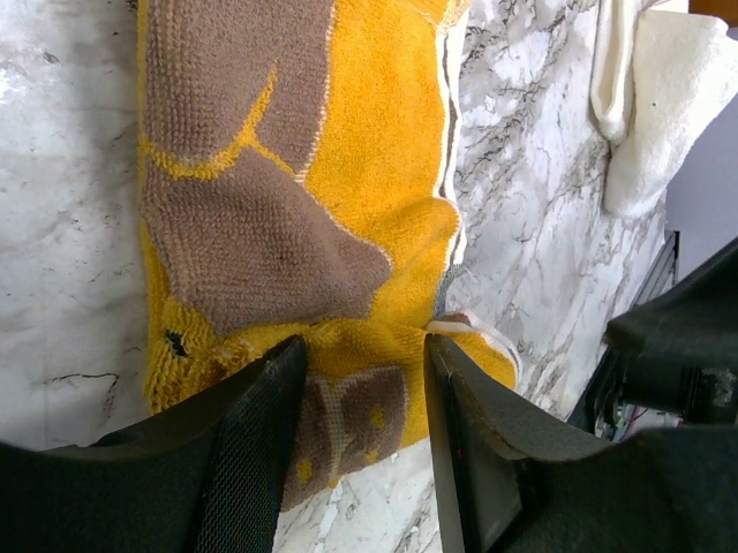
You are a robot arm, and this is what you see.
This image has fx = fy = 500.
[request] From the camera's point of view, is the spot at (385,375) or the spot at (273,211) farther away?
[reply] The spot at (385,375).
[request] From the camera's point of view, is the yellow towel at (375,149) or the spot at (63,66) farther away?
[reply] The yellow towel at (375,149).
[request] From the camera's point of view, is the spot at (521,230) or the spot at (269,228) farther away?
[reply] The spot at (521,230).
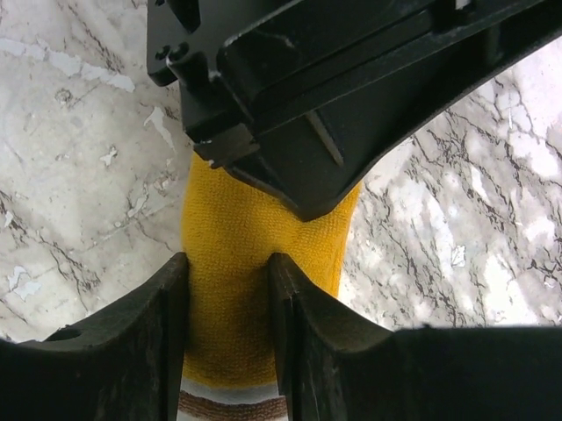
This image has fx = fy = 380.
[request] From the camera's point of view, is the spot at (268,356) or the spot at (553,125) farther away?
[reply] The spot at (553,125).
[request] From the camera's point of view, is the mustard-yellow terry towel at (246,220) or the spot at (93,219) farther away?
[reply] The spot at (93,219).
